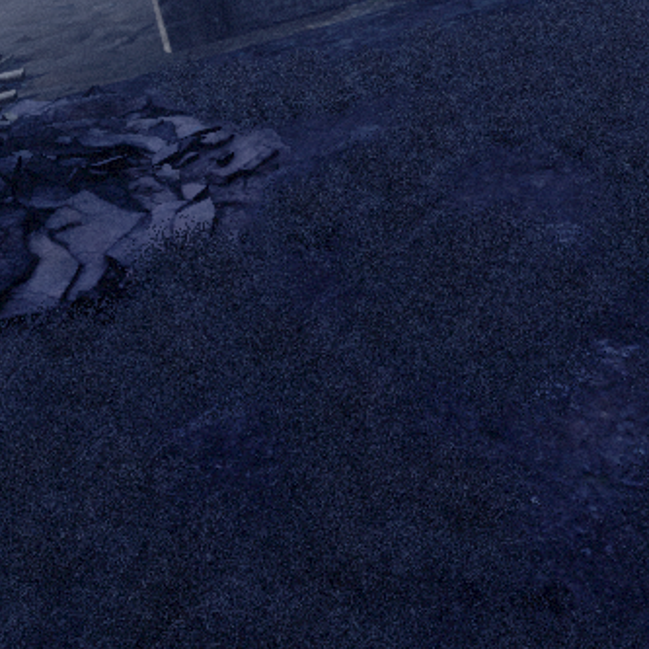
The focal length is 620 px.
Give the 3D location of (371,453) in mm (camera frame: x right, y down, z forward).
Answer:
(255, 733, 3724)

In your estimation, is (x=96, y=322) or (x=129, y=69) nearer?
(x=96, y=322)

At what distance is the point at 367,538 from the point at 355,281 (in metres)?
2.18

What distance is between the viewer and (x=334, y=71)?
9315 mm

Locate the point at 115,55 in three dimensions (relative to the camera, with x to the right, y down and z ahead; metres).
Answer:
(-4.72, -6.09, 13.32)

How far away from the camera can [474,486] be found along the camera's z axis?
3.68m

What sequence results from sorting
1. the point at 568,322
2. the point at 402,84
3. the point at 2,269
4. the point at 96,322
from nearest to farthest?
the point at 568,322, the point at 96,322, the point at 2,269, the point at 402,84

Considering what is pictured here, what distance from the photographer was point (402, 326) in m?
4.83

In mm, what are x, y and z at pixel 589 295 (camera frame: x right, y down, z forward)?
(1854, -228, 4622)

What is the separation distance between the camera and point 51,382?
519 centimetres

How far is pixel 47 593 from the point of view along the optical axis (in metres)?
3.58

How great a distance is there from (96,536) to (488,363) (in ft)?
9.34

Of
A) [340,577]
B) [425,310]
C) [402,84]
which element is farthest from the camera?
[402,84]

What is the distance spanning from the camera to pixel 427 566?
11.3ft

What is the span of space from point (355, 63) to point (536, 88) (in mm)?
2989

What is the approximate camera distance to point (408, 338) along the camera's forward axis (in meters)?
4.50

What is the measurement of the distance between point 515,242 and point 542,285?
0.73 m

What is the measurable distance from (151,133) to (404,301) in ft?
18.9

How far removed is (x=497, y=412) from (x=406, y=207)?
2396 mm

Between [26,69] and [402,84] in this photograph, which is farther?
[26,69]

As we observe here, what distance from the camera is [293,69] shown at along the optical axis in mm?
9343

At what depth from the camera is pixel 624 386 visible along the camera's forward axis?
4.48 metres

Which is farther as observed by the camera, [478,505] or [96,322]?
[96,322]
